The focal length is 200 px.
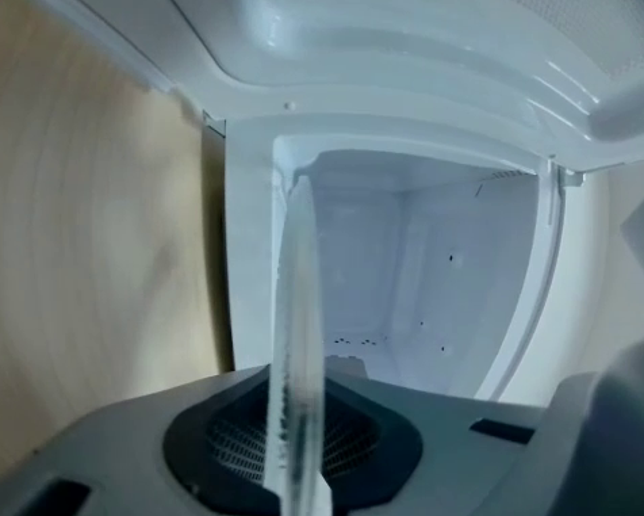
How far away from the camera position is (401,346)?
13.39 inches

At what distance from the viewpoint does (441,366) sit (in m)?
0.24

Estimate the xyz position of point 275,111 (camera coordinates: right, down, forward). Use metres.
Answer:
(-0.019, -0.068, 0.082)

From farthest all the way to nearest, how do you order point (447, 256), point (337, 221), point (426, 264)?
1. point (337, 221)
2. point (426, 264)
3. point (447, 256)

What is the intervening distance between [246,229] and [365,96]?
90 millimetres

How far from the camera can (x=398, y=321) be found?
360 mm

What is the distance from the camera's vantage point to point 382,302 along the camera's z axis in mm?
389

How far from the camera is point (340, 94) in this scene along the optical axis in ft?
0.24

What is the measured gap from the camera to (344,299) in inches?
15.35

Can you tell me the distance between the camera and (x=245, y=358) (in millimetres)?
131

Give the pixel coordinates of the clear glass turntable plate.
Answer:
(298,329)

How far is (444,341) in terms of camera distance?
0.809ft

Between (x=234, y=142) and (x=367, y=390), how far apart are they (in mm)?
138

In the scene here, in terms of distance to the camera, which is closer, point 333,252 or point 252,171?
point 252,171

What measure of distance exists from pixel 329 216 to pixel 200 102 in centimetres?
29.2

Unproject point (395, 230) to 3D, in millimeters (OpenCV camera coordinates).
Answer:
(130, -48, 358)

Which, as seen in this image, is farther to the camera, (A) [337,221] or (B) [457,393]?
(A) [337,221]
